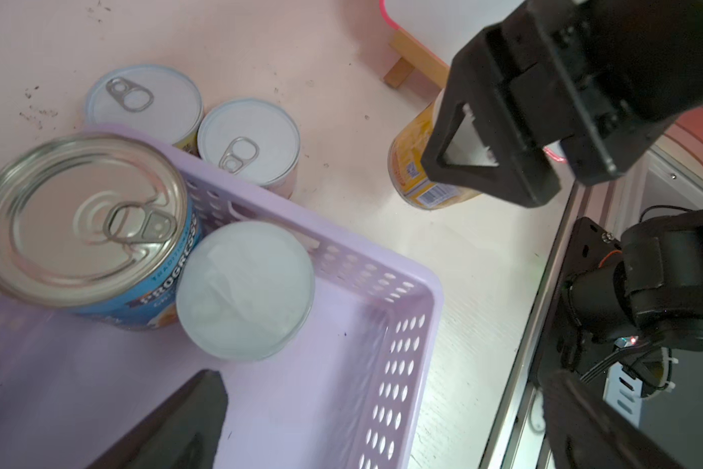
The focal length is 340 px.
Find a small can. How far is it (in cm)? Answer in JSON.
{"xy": [246, 289], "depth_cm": 19.4}
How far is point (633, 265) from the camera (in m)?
0.27
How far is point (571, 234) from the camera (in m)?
0.40
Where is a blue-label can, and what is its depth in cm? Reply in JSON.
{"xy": [80, 216], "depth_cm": 16.6}
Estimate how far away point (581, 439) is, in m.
0.08
